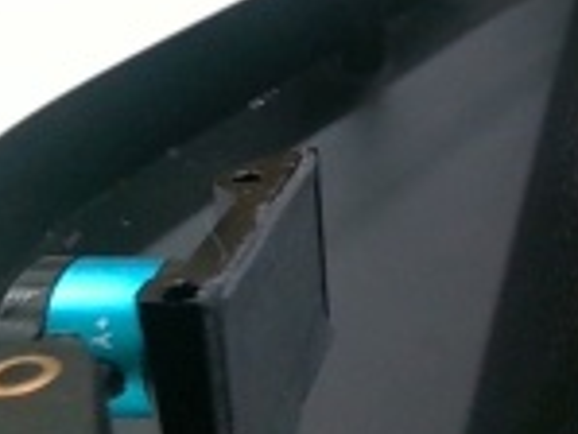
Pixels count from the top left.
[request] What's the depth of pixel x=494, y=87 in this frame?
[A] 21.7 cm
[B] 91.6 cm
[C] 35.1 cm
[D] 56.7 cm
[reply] [A]
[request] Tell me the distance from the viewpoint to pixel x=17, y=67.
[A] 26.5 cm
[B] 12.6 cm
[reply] [A]
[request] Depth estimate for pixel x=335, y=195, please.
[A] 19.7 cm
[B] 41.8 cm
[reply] [A]
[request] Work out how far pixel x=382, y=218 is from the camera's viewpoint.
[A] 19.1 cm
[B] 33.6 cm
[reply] [A]
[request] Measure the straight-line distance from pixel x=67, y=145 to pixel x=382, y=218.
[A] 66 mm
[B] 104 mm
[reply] [A]
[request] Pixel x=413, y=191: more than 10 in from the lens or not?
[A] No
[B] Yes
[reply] [A]
